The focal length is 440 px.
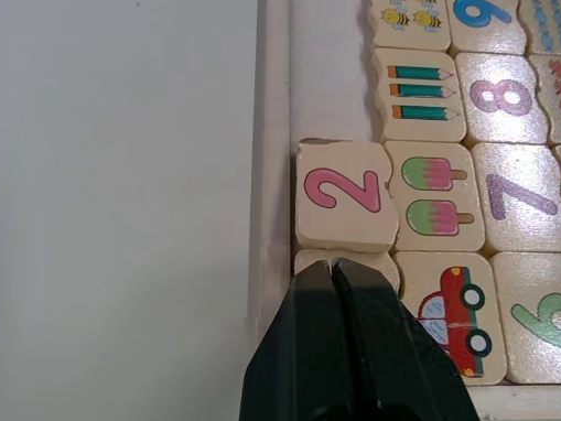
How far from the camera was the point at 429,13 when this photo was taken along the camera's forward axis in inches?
6.10

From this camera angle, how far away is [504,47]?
0.493ft

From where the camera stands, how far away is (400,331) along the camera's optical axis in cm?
7.0

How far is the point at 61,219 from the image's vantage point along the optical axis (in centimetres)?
12.3

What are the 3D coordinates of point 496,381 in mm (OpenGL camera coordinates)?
(55, -44, -106)

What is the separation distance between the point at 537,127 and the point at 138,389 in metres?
0.14

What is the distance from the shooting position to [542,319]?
11.3 cm

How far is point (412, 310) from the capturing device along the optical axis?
0.11m

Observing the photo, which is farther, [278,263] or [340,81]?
[340,81]

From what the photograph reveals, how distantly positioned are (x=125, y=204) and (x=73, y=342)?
39 millimetres

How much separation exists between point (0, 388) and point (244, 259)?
2.65 inches

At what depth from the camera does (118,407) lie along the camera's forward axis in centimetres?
10.4

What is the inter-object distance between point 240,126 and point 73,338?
7.7 centimetres

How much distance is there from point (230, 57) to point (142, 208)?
60mm

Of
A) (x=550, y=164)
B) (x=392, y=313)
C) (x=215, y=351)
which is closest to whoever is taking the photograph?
(x=392, y=313)

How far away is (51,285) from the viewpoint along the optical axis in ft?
0.38

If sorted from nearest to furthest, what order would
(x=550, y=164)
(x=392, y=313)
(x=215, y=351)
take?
(x=392, y=313)
(x=215, y=351)
(x=550, y=164)

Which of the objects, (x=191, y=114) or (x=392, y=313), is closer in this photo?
(x=392, y=313)

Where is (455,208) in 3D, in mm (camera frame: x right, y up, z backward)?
(51, 0, -125)

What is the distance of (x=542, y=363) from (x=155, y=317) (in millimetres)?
102

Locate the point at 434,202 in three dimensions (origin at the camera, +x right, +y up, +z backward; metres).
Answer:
(0.045, 0.002, -0.126)

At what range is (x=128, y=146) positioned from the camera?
13.3 centimetres

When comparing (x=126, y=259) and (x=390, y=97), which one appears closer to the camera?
(x=126, y=259)
